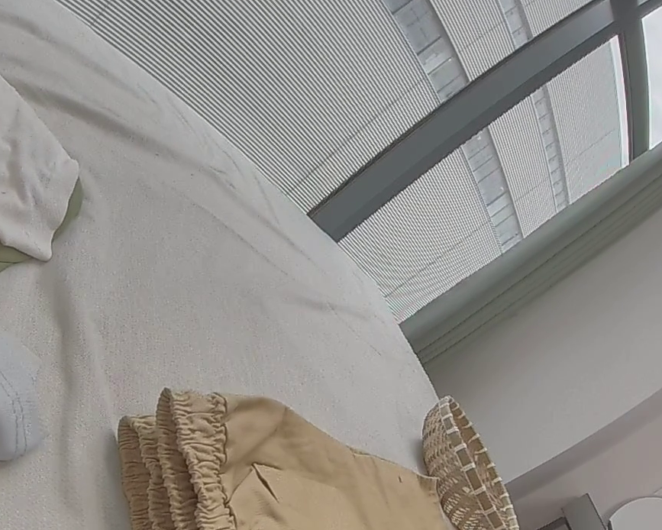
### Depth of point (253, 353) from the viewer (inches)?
About 14.0 inches

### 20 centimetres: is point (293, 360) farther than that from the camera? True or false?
True

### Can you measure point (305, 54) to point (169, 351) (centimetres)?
About 119.1 centimetres

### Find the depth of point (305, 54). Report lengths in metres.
About 1.212 metres

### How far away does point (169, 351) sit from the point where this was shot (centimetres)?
About 25.3 centimetres

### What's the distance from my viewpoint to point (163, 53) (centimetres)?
About 102.3 centimetres

